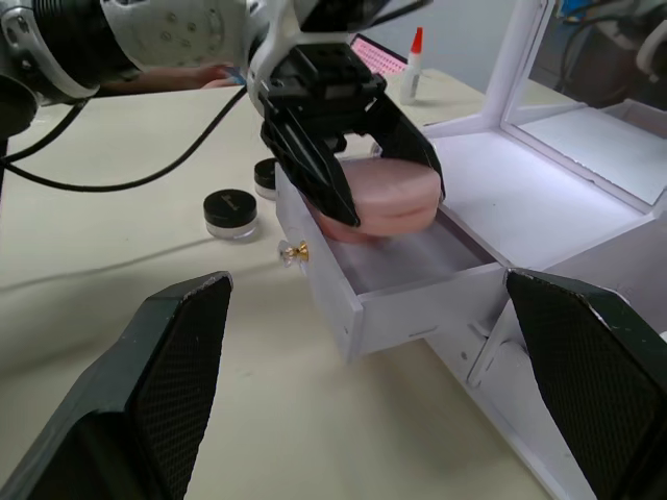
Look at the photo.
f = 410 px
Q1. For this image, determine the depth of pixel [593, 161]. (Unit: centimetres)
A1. 33.1

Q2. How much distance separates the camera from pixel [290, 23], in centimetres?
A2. 20.9

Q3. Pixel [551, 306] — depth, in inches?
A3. 3.2

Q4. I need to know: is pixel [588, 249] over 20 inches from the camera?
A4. No

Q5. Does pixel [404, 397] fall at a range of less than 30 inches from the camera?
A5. Yes

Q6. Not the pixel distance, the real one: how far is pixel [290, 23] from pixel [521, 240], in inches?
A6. 7.1

